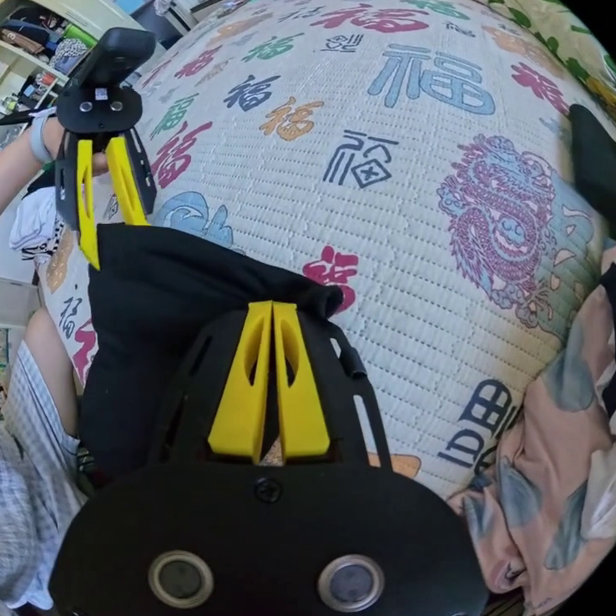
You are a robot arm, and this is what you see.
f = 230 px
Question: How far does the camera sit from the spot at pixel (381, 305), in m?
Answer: 0.159 m

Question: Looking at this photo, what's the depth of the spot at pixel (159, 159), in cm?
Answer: 25.8 cm

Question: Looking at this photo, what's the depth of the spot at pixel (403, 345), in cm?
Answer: 15.1 cm

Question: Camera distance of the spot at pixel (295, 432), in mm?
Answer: 62 mm

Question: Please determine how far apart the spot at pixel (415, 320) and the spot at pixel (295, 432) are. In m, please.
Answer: 0.120 m

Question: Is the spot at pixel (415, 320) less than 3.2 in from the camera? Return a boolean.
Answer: false

